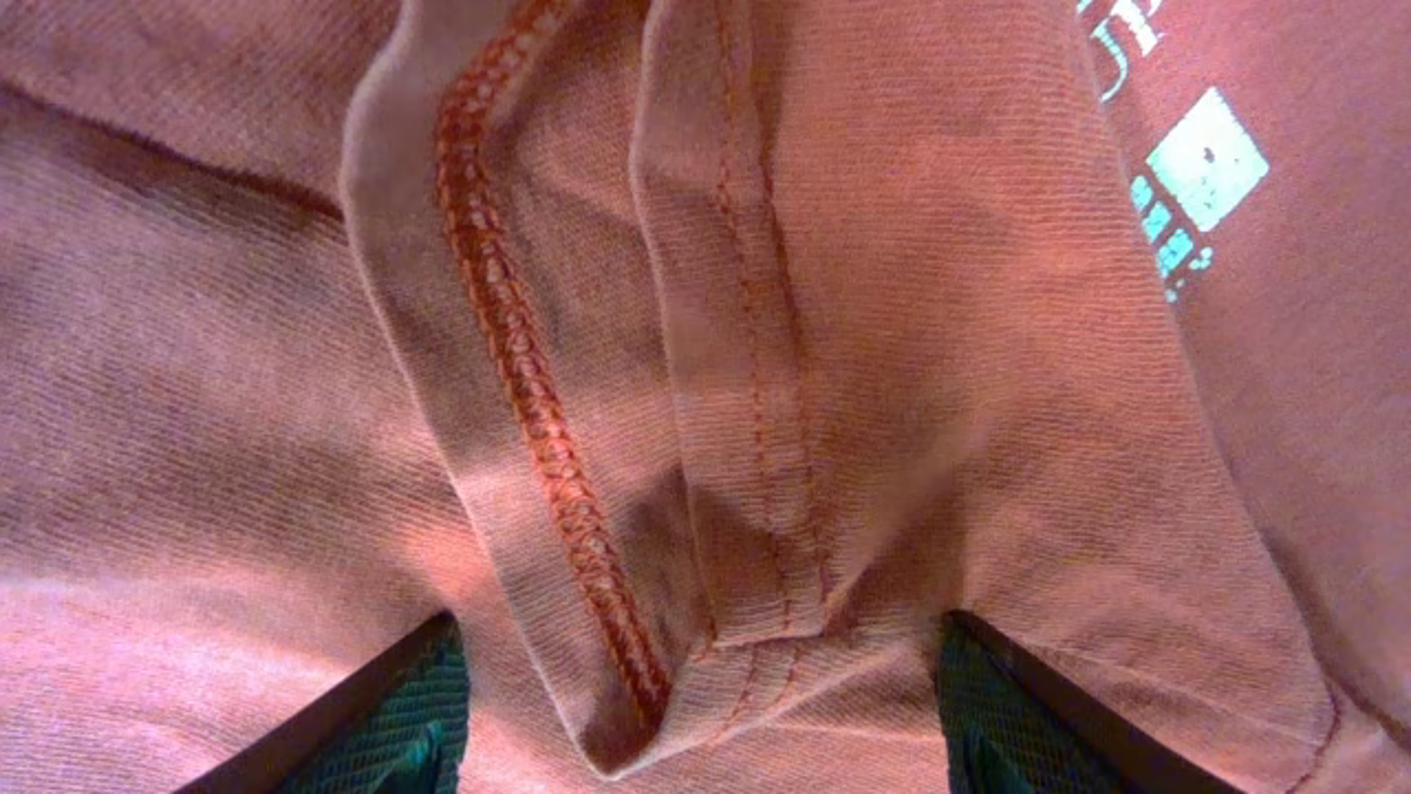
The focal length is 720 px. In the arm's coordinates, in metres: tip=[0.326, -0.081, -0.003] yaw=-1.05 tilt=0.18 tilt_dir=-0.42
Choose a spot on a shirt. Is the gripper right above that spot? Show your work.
Shirt: at (221, 442)
Spot straight below the gripper: (701, 652)
Gap right in the image: about -0.055 m
Gap up in the image: about 0.031 m
Image right, in the arm's axes = (cos(yaw), sin(yaw)) = (cos(-1.05), sin(-1.05)) = (0.498, -0.867)
Image up, in the arm's axes = (-sin(yaw), cos(yaw)) = (0.867, 0.498)
Move = gap right * image right + gap up * image up = -0.055 * (0.498, -0.867) + 0.031 * (0.867, 0.498) = (-0.001, 0.063) m
New position = tip + move = (0.326, -0.081) + (-0.001, 0.063) = (0.325, -0.018) m
Distance to move = sqrt((-0.001)^2 + 0.063^2) = 0.063 m
Lined up (within 0.02 m)? 0.063 >= 0.02, so no
